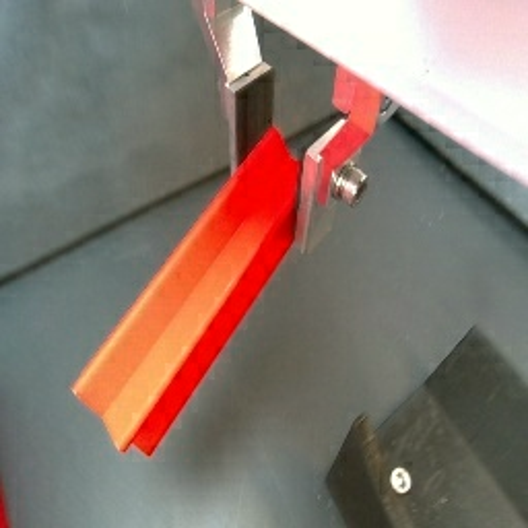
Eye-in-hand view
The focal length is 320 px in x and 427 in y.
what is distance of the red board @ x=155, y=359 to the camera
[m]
0.119 metres
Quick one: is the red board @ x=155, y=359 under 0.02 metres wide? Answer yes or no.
no
